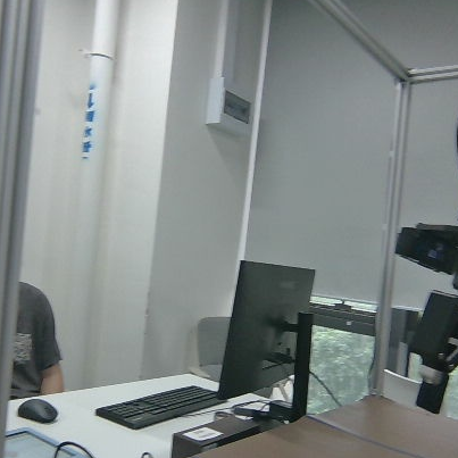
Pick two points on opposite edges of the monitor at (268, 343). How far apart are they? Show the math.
True size: about 31.0 cm
Opposite edges: (263, 388), (279, 265)
Size in pixels = sqrt((279 - 263)^2 + (388 - 265)^2) = 124 px
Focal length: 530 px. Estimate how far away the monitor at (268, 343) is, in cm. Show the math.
Depth = focal length * true size / size in pixels = 530 * 31.0 / 124 = 132.5 cm
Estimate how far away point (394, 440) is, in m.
1.115
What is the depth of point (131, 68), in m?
2.564
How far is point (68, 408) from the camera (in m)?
1.373
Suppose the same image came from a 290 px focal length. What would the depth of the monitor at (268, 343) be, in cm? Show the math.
Depth = focal length * true size / size in pixels = 290 * 31.0 / 124 = 72.5 cm
